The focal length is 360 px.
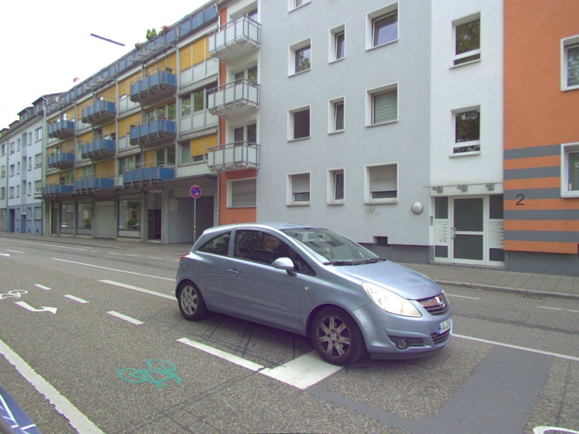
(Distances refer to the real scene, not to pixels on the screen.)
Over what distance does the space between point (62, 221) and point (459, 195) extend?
1401 inches

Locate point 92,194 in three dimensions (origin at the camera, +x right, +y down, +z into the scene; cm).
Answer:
(-1605, -177, 2919)

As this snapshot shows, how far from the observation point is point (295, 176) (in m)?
15.7

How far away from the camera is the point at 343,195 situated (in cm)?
1432

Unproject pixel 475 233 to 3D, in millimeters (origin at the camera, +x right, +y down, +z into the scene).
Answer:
(5740, 497, 11236)

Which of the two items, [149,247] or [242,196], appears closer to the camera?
[242,196]

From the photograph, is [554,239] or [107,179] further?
[107,179]

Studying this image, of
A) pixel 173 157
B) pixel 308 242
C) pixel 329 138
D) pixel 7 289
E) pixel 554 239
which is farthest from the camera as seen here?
pixel 173 157

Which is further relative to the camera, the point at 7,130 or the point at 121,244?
the point at 7,130

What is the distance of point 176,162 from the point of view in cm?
2152

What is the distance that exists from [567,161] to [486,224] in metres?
2.56

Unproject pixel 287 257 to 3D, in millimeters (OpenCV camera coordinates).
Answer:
(-33, 539, 4938)

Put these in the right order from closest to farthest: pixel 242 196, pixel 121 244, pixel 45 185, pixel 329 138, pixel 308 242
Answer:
pixel 308 242 → pixel 329 138 → pixel 242 196 → pixel 121 244 → pixel 45 185

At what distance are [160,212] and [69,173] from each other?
1613cm

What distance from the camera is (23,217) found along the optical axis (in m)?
43.0

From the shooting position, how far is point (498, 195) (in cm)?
1087

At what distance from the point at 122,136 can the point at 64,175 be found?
1161 centimetres

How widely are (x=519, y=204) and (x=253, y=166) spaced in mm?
10538

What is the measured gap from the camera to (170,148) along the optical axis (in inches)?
977

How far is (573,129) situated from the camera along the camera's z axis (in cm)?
943

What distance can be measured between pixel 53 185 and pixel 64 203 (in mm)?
3604

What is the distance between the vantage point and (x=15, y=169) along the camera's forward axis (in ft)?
145

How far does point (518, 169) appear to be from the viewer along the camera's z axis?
10190 millimetres
